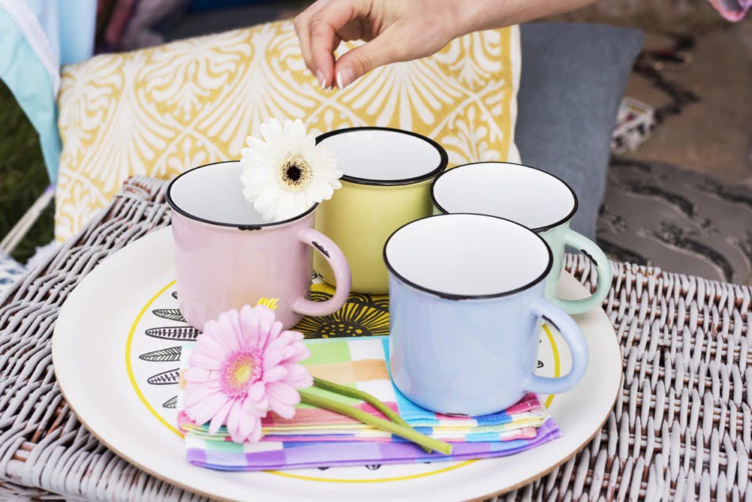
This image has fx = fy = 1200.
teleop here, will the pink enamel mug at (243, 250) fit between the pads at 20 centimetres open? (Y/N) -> Y
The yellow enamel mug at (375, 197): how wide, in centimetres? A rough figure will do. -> 8 centimetres
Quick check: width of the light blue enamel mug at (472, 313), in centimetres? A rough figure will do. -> 8 centimetres
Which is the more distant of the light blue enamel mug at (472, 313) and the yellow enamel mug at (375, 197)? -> the yellow enamel mug
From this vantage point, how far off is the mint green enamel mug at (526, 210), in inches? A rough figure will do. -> 28 inches
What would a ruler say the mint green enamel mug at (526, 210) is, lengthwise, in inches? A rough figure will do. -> 4 inches
